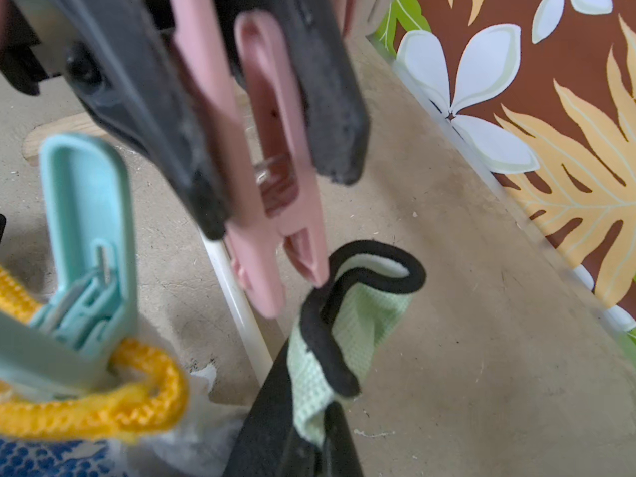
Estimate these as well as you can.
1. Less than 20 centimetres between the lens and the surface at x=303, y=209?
yes
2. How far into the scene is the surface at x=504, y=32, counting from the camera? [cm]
about 32.7 centimetres
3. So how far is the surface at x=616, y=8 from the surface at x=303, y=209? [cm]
about 33.0 centimetres
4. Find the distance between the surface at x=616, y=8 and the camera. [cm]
about 25.2 centimetres
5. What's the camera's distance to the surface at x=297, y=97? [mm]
about 63 millimetres
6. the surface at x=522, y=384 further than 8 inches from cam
yes
